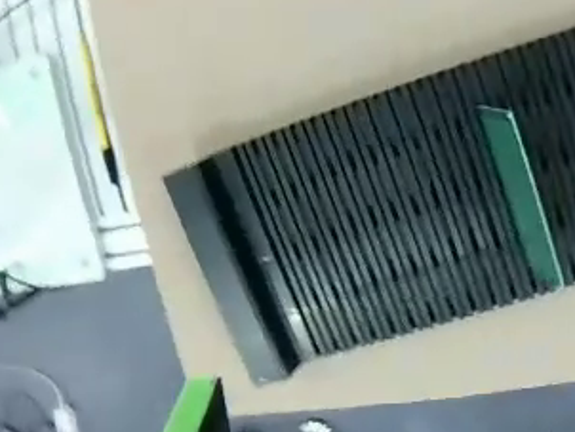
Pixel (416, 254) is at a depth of 0.487 m.
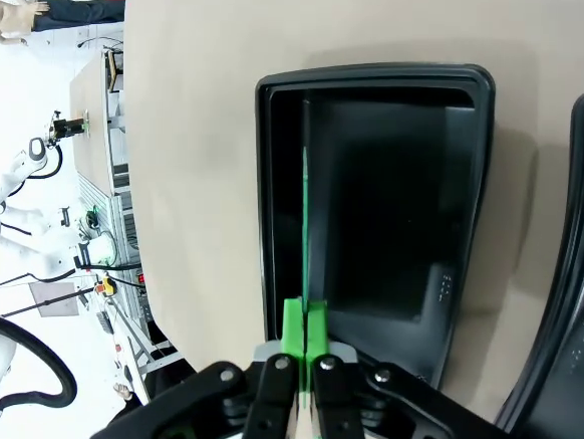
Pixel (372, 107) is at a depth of 0.181 m.
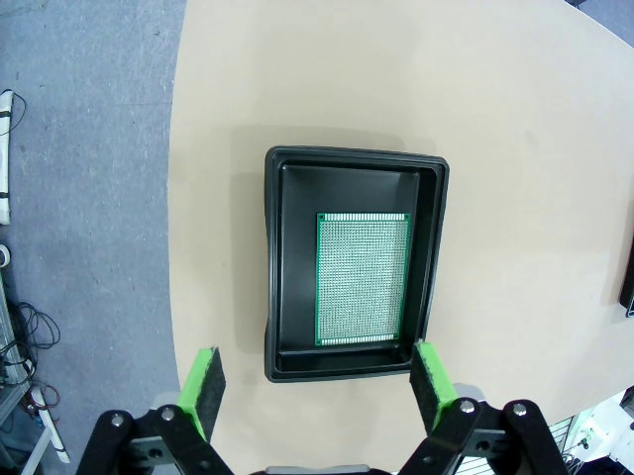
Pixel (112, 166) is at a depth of 1.033 m.
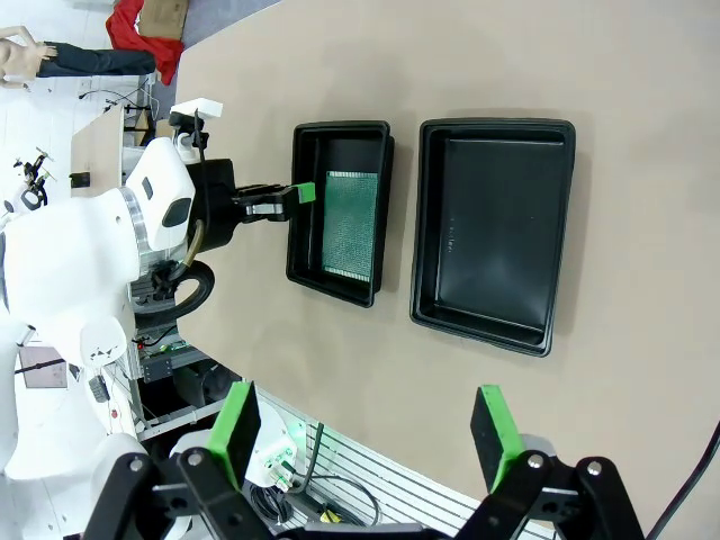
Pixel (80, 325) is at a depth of 0.277 m.
